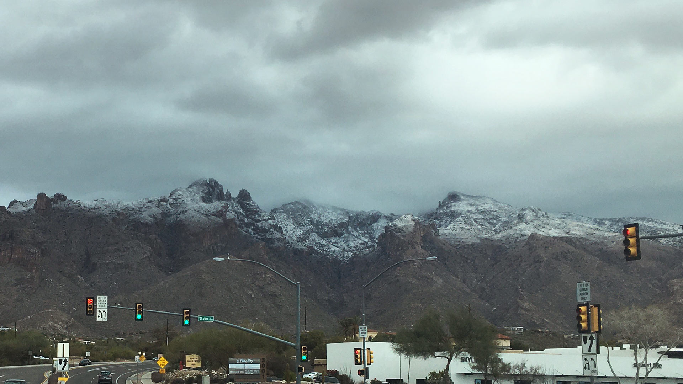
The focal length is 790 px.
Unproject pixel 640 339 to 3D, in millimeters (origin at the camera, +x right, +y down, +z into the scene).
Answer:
(26633, 13103, 70750)

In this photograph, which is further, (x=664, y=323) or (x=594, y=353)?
(x=664, y=323)

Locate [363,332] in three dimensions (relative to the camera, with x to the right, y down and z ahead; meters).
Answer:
(1.57, 9.91, 55.94)

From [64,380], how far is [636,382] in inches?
1717

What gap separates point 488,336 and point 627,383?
14.4 metres

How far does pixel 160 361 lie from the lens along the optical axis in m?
70.0

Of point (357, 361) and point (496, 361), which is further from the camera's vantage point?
point (496, 361)

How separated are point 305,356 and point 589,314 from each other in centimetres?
2277

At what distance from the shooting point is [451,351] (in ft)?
261

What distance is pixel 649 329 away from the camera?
67312 millimetres

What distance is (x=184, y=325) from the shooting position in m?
49.7

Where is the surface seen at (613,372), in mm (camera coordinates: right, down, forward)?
(25350, 16773, 73938)

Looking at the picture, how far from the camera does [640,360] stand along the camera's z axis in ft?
257

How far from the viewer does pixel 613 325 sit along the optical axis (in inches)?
2867

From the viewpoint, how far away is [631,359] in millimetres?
79312

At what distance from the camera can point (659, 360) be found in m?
69.8

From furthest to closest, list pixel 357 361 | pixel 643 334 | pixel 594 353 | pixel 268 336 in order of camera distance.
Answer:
1. pixel 643 334
2. pixel 357 361
3. pixel 268 336
4. pixel 594 353

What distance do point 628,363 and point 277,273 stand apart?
46.2m

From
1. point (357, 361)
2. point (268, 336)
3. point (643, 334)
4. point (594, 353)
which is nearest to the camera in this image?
point (594, 353)

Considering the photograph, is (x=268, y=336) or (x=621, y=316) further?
(x=621, y=316)

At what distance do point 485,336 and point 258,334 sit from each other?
39.0 m

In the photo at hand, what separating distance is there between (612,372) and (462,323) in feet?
55.1

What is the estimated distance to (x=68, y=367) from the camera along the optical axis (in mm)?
42500
